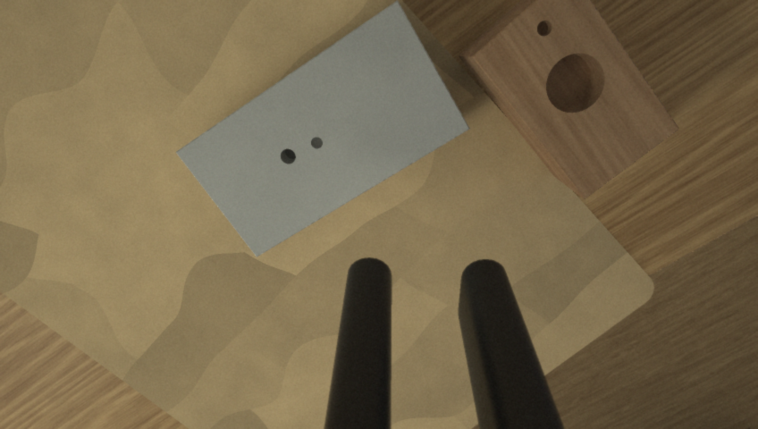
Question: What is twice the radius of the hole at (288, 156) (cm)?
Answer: 0.7

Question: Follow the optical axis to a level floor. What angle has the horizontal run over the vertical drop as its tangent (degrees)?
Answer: 19

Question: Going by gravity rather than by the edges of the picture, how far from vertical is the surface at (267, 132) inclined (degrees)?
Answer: 90

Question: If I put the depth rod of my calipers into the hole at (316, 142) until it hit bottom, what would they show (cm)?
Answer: 0.4

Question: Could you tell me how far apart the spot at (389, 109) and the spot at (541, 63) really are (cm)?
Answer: 6.4

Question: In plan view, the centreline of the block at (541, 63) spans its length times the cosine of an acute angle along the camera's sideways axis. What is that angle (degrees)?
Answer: 48

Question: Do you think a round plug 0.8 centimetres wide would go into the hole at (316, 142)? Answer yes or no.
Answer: no

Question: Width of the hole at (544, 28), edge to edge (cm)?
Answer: 0.6

